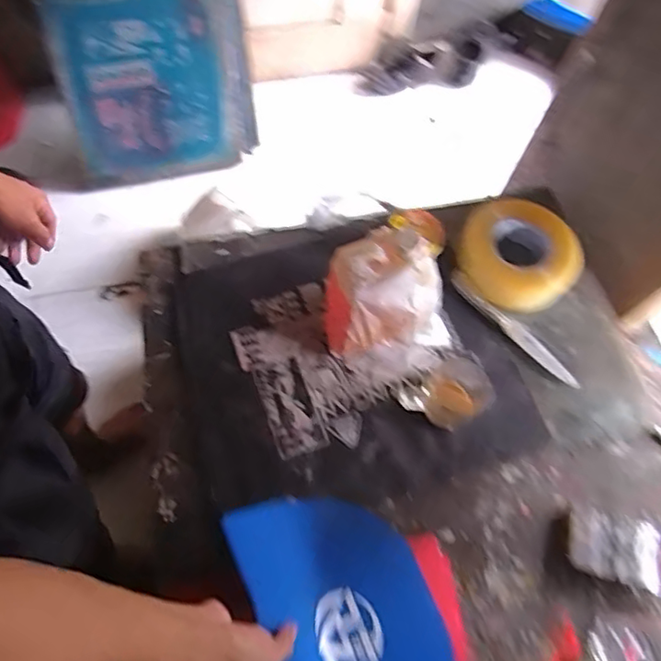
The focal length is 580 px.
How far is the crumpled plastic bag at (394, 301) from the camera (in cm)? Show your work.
Opposite edges: (387, 225), (387, 378)
Actual span ≈ 18.3 cm
Span in pixels = 378 − 225 = 153 px
Distance from the camera = focal length × actual span ÷ span in pixels = 580 × 18.3 ÷ 153 = 69.4 cm
